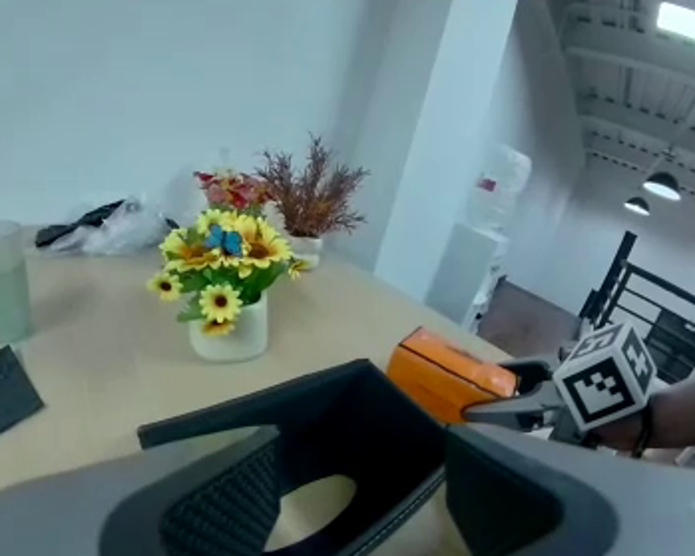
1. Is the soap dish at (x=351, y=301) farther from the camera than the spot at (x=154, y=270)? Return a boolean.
I don't see the soap dish anywhere in the frame.
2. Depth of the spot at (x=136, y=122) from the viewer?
0.61 m
